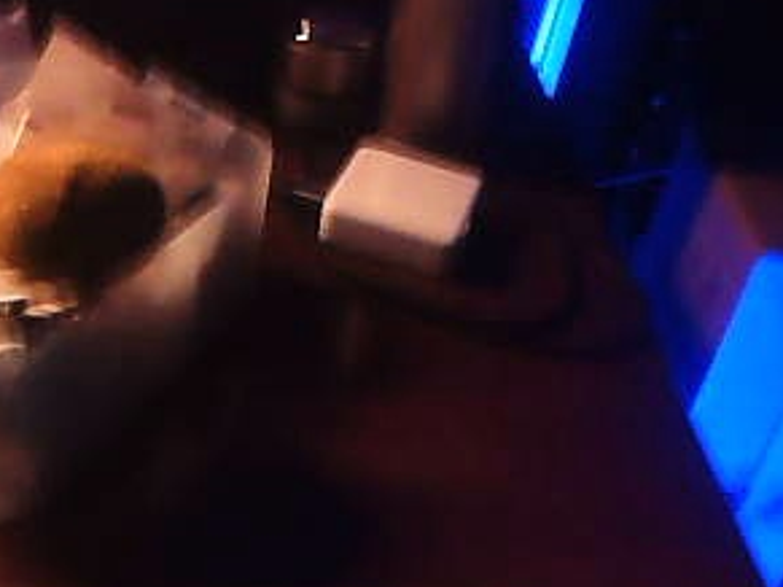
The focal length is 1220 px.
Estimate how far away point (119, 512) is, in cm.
50.7
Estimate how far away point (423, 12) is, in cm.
72.0
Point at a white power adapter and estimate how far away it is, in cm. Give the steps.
Location: (399, 203)
Edge pixels: (335, 184), (468, 228)
Apparent size = √((468 − 335)² + (228 − 184)²) = 140 px
Physical size ≈ 8.0 cm
Distance = focal length × physical size / apparent size = 1220 × 8.0 / 140 = 69.7 cm
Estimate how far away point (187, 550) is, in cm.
49.8
